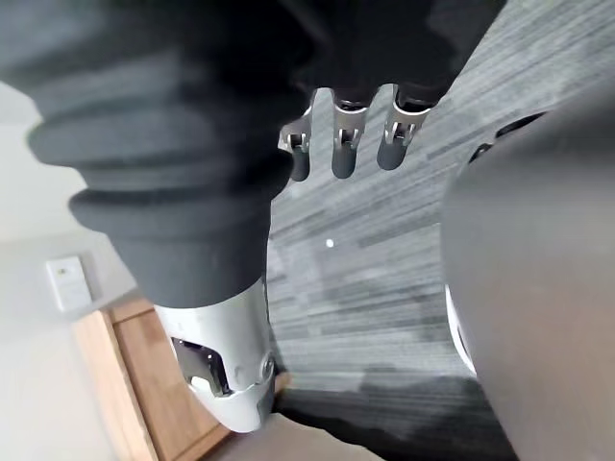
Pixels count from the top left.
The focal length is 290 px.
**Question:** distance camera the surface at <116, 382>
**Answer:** About 679 mm.

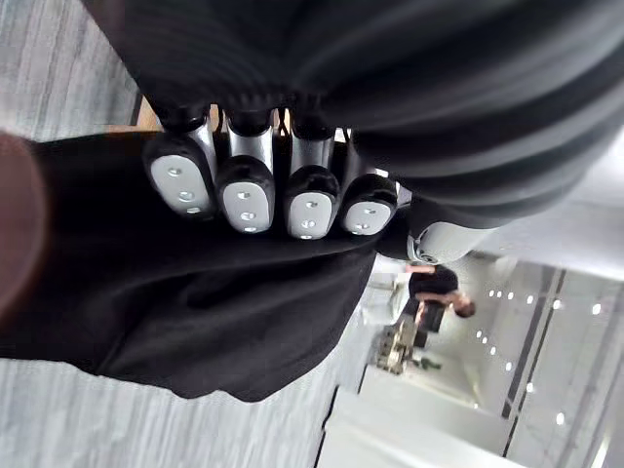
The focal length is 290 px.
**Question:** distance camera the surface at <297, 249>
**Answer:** About 98 mm.

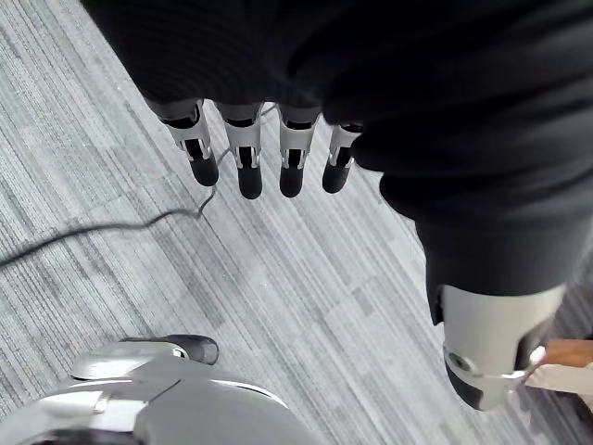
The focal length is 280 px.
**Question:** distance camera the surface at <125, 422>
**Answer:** About 149 mm.

